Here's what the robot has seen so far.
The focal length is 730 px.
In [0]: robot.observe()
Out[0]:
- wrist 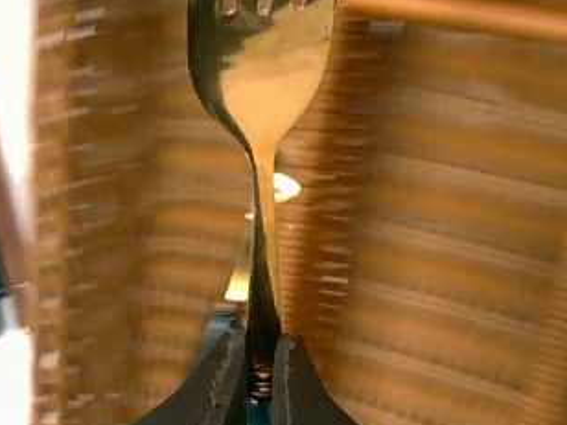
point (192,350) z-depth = 0.320 m
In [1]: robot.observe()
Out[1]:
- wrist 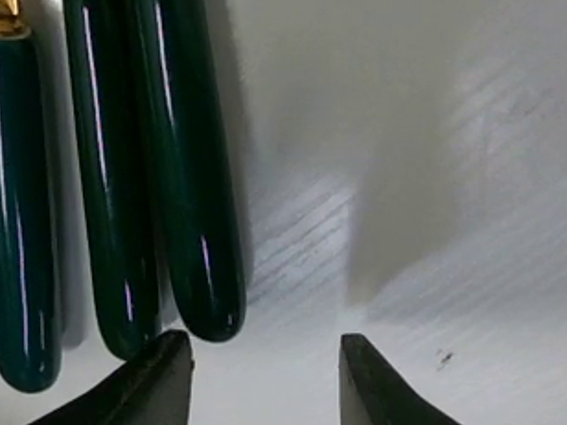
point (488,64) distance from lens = 0.122 m
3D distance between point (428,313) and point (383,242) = 0.021 m
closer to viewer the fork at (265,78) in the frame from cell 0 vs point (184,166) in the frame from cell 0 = the fork at (265,78) in the frame from cell 0
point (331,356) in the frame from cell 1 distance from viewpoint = 0.163 m
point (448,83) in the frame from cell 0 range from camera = 0.244 m
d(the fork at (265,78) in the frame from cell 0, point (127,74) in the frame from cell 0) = 0.139 m
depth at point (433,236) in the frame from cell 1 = 0.142 m
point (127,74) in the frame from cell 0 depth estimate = 0.264 m
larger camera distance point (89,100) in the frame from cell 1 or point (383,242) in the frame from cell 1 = point (383,242) in the frame from cell 1
